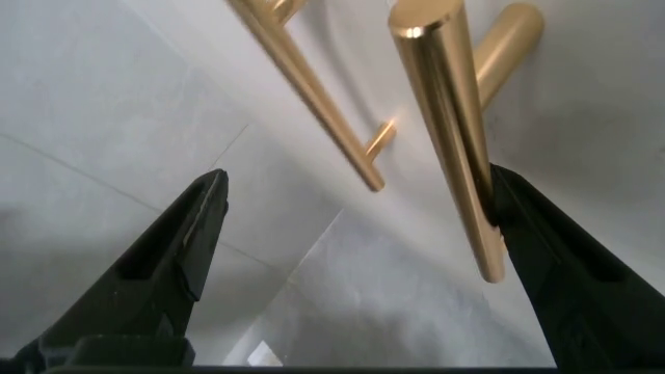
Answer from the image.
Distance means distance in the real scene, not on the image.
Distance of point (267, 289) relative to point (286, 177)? About 32.7 cm apart.
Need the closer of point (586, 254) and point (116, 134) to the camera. Point (586, 254) sits closer.
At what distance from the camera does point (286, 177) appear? Close to 66.0 cm.
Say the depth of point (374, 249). Depth: 78.3 cm.
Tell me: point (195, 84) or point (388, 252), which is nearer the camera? Closer: point (195, 84)
